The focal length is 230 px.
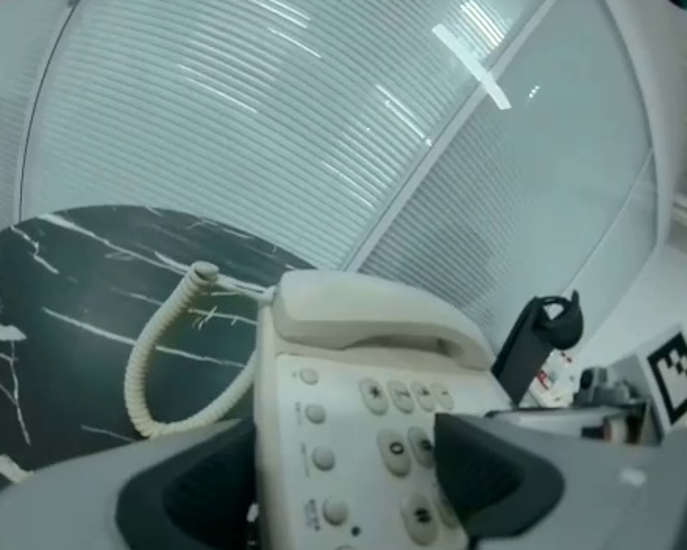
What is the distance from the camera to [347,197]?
2.078 ft

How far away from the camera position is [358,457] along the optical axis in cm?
7.5

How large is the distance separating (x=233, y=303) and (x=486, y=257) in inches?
35.75

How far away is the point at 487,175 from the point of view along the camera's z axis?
2.337 ft

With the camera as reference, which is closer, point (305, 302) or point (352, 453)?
point (352, 453)

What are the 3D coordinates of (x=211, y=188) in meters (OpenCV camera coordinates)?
(-0.326, -0.225, 0.535)

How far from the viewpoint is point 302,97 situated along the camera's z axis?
19.95 inches

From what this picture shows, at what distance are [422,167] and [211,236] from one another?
0.564 m

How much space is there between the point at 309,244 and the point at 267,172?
222 millimetres

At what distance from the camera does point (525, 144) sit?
0.684m

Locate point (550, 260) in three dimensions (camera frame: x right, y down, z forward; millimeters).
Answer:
(1034, -103, 980)

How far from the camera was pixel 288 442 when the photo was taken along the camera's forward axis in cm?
7.4

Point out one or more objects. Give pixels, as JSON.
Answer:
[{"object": "loose handset", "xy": [369, 319]}]

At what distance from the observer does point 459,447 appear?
0.065m

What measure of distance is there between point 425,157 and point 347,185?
22.8cm

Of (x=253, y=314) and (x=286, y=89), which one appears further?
(x=286, y=89)

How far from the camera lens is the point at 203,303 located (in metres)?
0.316

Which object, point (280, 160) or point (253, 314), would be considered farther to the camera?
point (280, 160)
